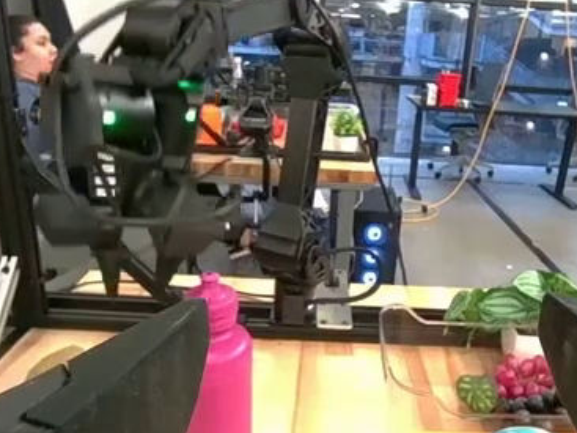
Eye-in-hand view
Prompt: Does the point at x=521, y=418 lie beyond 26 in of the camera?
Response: No.

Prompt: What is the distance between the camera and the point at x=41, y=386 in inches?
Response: 2.7 in.

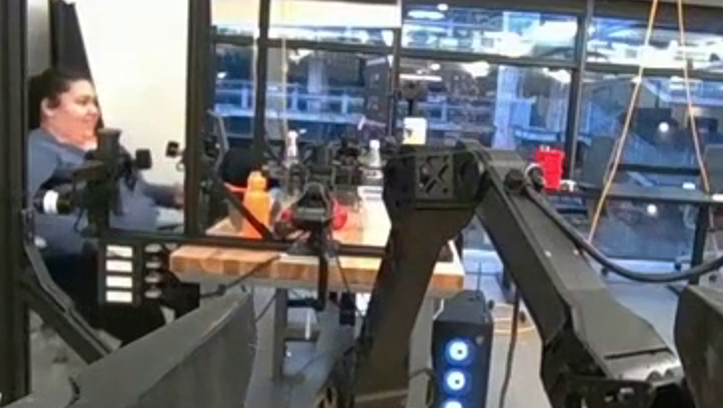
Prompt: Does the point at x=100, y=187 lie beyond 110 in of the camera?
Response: No.

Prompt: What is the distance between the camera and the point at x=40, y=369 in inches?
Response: 28.5 in.

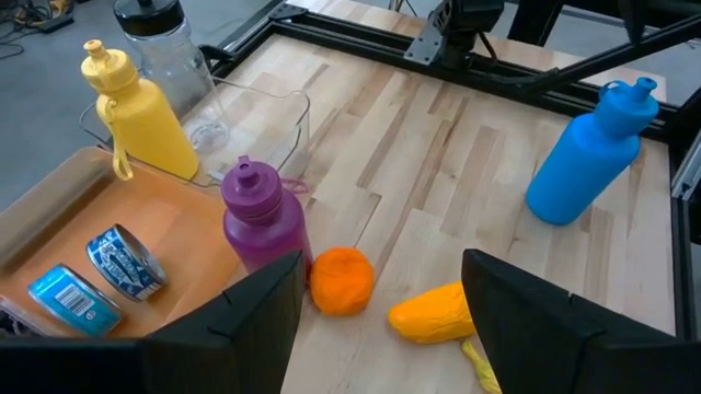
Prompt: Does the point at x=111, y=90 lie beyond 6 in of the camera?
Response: Yes.

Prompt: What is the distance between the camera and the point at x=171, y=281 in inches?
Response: 16.5 in.

